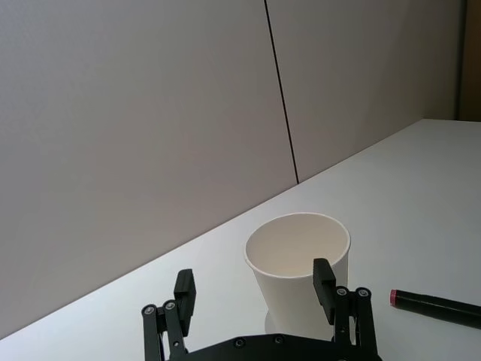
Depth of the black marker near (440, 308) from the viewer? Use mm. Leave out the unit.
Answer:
266
